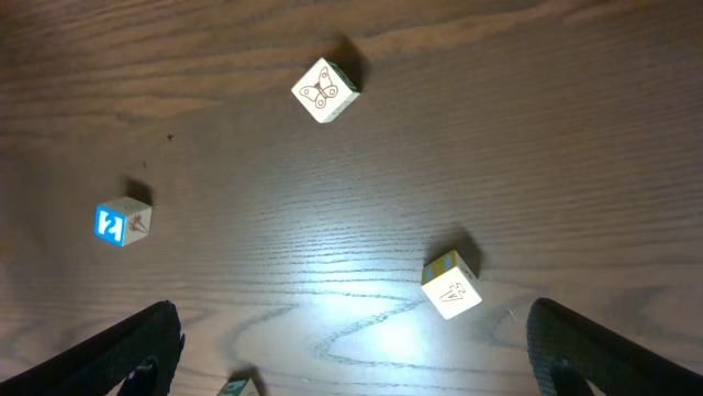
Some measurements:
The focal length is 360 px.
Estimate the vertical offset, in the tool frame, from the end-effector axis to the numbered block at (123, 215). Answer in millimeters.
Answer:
64mm down
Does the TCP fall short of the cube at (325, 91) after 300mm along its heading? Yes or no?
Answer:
no
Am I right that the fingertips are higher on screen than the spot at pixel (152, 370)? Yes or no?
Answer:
yes
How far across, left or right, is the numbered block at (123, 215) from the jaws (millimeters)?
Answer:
187mm left
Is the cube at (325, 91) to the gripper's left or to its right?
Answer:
left
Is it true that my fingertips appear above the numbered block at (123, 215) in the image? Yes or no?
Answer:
no
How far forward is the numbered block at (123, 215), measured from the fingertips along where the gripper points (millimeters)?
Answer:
186mm
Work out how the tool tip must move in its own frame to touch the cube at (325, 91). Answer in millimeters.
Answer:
16mm left, 37mm up, 164mm forward
